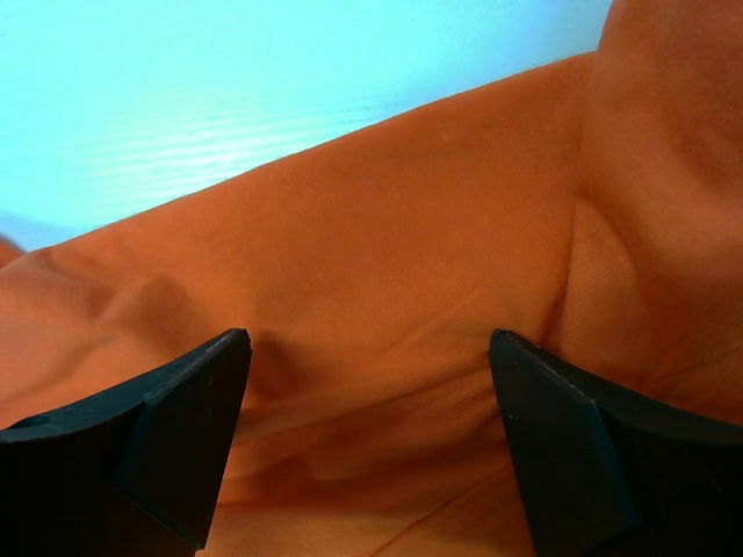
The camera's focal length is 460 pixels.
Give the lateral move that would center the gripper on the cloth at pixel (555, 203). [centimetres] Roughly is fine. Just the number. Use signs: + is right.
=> +6
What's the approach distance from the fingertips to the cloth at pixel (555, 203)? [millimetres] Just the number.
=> 23
